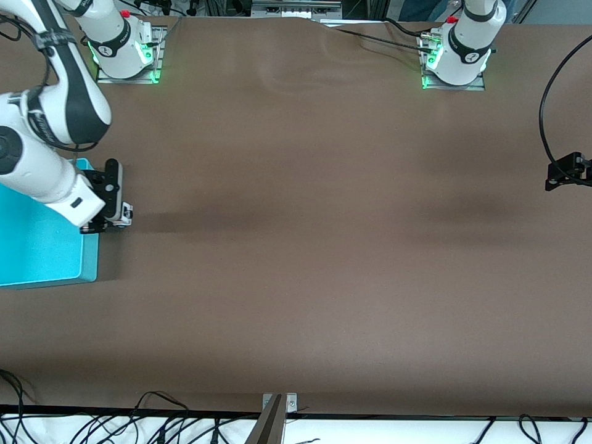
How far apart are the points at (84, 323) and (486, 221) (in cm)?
109.6
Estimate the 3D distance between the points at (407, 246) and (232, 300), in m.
0.487
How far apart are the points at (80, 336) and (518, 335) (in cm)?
110.0
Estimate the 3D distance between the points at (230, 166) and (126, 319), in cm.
49.6
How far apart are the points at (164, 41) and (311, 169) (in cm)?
65.1
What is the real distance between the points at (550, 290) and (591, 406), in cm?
27.9
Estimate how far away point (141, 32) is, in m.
1.270
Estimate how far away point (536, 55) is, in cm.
128.3
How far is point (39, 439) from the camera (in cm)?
93.1
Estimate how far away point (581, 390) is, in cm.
97.1
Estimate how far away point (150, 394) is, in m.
0.963
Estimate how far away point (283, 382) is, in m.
0.972
